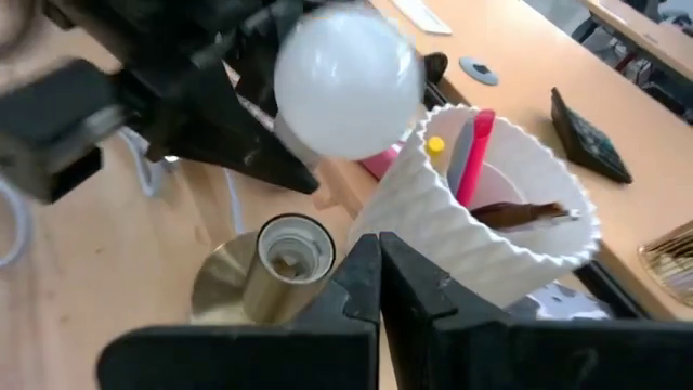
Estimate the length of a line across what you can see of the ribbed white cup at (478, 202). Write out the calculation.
True span: about 11.6 cm
Endpoints: (391, 165), (594, 252)
Span in pixels = sqrt((594 - 391)^2 + (252 - 165)^2) = 221 px
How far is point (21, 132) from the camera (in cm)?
9.7
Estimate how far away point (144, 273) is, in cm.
21.0
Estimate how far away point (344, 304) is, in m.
0.063
